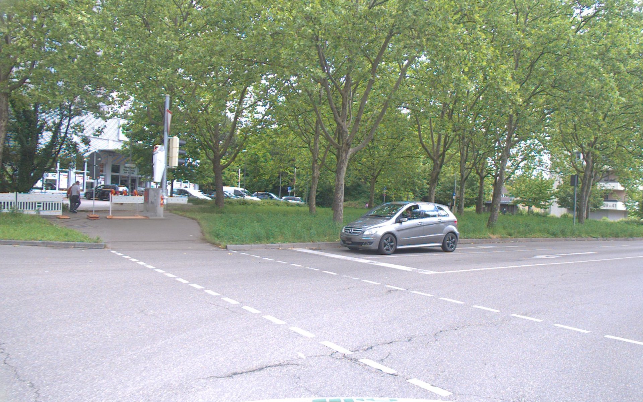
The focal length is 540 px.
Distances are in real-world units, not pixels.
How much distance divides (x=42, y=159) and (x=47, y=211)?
5335 mm

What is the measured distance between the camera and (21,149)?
2933 cm

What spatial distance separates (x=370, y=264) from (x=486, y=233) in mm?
11875

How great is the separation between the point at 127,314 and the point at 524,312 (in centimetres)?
562

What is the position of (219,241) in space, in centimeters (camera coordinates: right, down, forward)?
(-338, 130, 1696)

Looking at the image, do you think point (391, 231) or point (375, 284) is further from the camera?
point (391, 231)

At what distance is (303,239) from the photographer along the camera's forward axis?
18232mm

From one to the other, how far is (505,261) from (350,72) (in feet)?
23.8

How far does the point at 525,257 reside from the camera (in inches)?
656

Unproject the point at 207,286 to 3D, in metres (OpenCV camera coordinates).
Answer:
(-2.03, 1.44, 9.19)

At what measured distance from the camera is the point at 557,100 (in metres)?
26.1

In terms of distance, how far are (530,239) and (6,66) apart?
2407 centimetres

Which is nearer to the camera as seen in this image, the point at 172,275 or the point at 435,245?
the point at 172,275

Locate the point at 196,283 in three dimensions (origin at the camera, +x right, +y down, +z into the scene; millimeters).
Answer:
(-2293, 1445, 9545)

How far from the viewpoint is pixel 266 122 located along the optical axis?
36.4m

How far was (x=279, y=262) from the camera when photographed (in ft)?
43.2

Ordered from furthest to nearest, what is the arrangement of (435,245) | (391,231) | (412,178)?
(412,178)
(435,245)
(391,231)

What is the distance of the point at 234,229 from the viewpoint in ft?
57.2

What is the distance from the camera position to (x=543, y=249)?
66.2 ft

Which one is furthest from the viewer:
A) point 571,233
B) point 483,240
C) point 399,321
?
point 571,233

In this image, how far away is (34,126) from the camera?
2966 centimetres

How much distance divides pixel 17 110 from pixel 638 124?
36.4 metres
